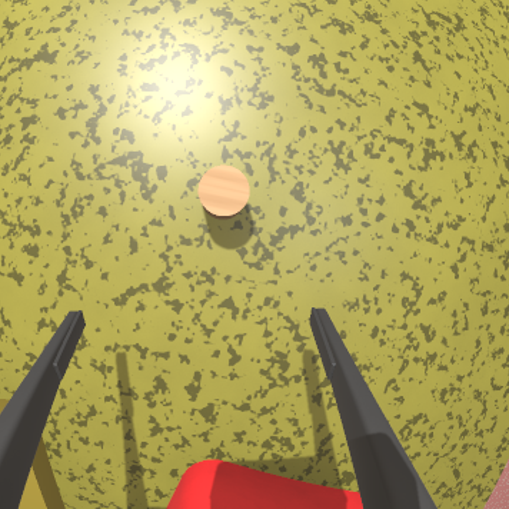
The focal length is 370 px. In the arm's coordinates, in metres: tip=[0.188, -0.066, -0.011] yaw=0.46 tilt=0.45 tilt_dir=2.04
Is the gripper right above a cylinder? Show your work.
Cylinder: at (223, 192)
Going straight down, the gripper lands at: (200, 297)
Gap right in the picture ≈ 0.014 m
Gap up in the picture ≈ 0.059 m
Picture right, in the arm's axes = (cos(yaw), sin(yaw)) = (cos(0.46), sin(0.46)) = (0.896, 0.444)
Picture up, in the arm's axes = (-sin(yaw), cos(yaw)) = (-0.444, 0.896)
Move = gap right · picture right + gap up · picture up = 0.014 · (0.896, 0.444) + 0.059 · (-0.444, 0.896) = (-0.014, 0.059) m
Target = tip + move = (0.188, -0.066) + (-0.014, 0.059) = (0.174, -0.007) m
Length of the move = √((-0.014)² + 0.059²) = 0.061 m
Lined up (within 0.02 m)? 0.061 ≥ 0.02, so no
